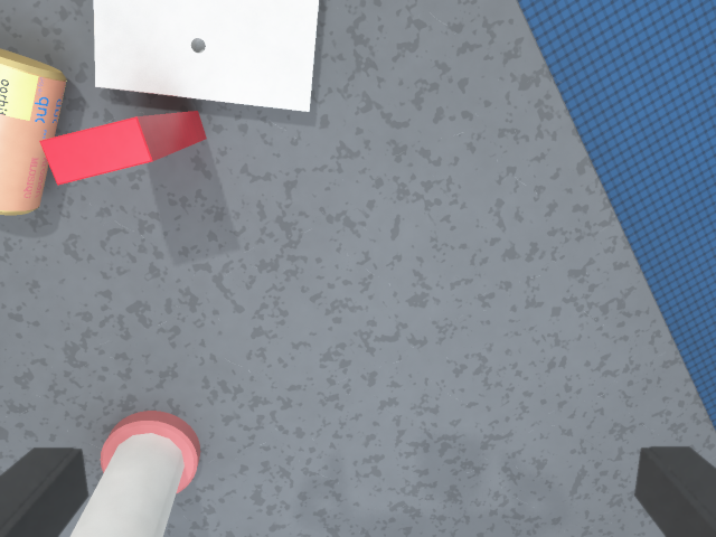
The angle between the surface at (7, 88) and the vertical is 63 deg.
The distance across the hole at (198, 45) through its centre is 0.011 m.
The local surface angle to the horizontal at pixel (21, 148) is 51 deg.
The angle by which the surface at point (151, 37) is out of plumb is 90 deg.
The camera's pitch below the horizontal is 72 deg.
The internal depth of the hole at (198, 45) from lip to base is 0.018 m.
